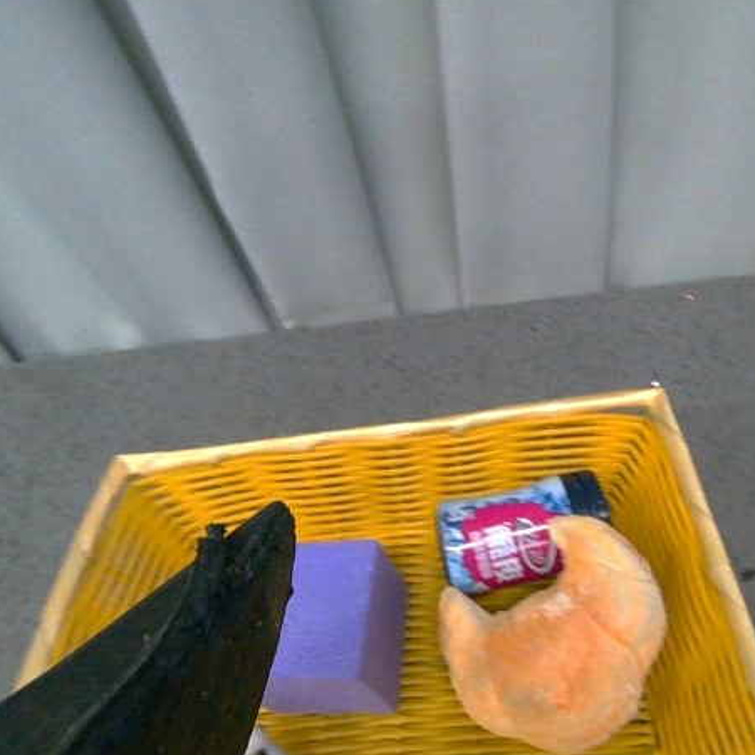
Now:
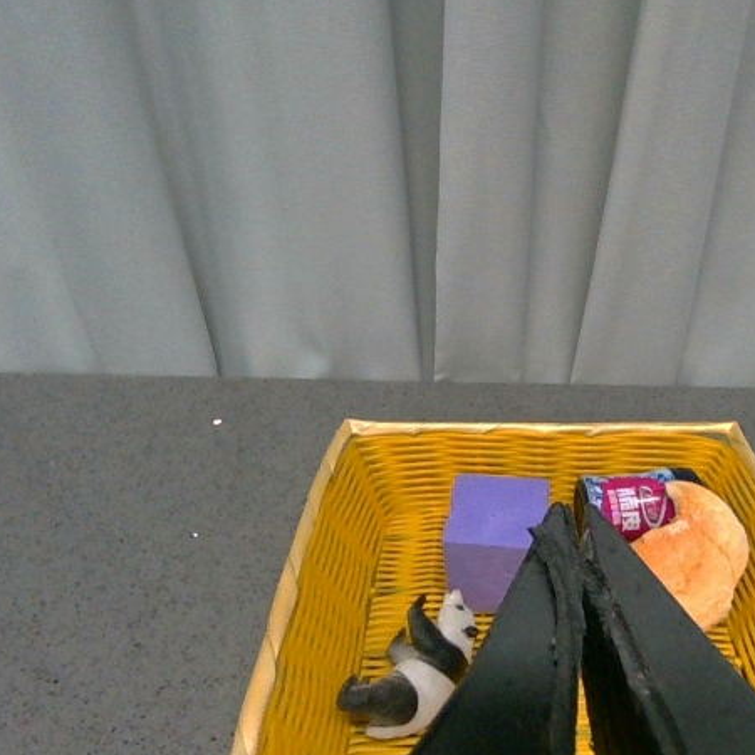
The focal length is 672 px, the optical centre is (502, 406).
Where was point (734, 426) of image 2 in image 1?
[659, 395]
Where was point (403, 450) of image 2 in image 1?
[205, 485]
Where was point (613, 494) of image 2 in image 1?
[478, 537]
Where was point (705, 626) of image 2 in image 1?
[602, 739]
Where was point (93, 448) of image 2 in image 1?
out of view
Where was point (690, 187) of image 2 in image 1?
[573, 16]
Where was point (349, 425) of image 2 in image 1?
[124, 463]
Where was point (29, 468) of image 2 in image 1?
out of view
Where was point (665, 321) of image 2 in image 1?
[575, 216]
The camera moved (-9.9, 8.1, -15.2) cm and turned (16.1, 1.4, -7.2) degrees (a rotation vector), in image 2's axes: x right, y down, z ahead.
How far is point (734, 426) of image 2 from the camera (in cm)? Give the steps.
In image 1: (659, 395)
Lens distortion: small
With the camera's turn undone = (659, 395) rotated by (-16.1, -1.4, 7.2) degrees = (636, 607)
Parallax in y = 607 - 426 = 181 px
Pixels from centre = 607 - 406 = 201 px
Depth = (focal length · move down - pixels from centre · move ahead) / parallax = (672 · 8.1 - 201 · (-15.2)) / 181 = (5443.2 - (-3055.2)) / 181 = 8498.4 / 181 = 47.0 cm
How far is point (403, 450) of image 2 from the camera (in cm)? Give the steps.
In image 1: (205, 485)
Lens distortion: small
With the camera's turn undone = (205, 485) rotated by (-16.1, -1.4, 7.2) degrees = (143, 646)
Parallax in x = 143 - 403 = -260 px
Pixels from centre = 143 - 502 = -359 px
Depth = (focal length · move right - pixels from centre · move ahead) / parallax = (672 · (-9.9) - (-359) · (-15.2)) / (-260) = (-6652.8 - 5456.8) / (-260) = -12109.6 / (-260) = 46.6 cm
